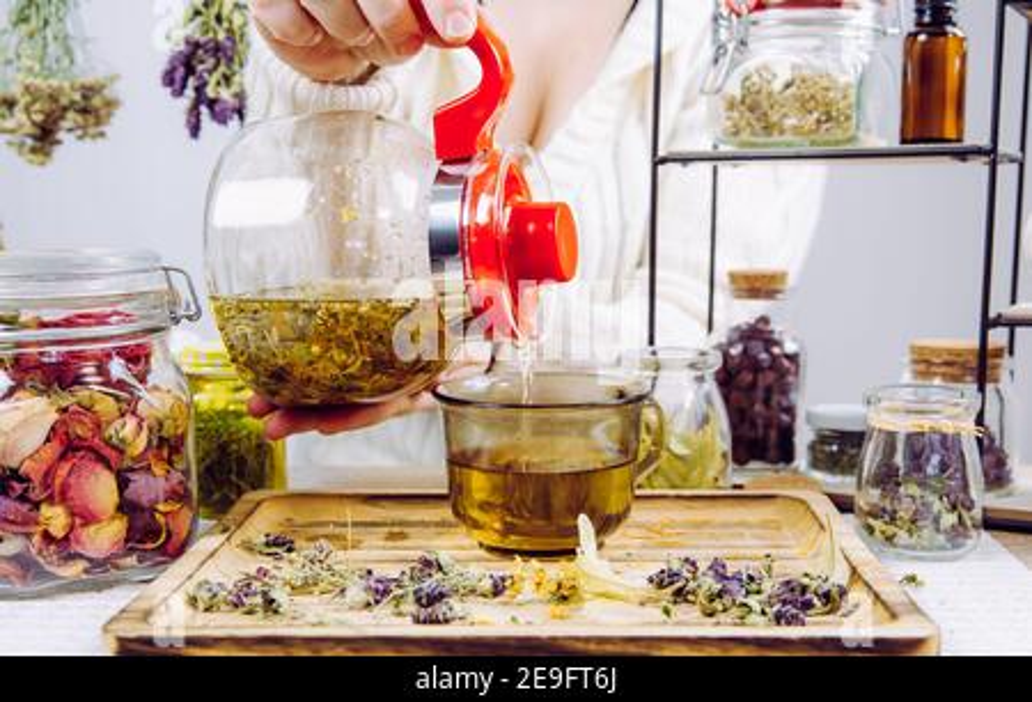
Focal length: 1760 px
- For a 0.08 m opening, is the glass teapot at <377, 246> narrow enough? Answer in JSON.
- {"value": false}
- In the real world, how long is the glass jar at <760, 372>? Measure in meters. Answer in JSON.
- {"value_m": 0.117}
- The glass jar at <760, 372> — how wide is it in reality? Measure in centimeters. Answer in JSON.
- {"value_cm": 5.0}
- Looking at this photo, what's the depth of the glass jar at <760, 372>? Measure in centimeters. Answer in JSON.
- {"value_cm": 102.4}
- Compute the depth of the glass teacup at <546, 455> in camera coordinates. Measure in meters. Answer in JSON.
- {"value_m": 0.819}
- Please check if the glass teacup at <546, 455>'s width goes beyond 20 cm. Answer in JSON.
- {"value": false}
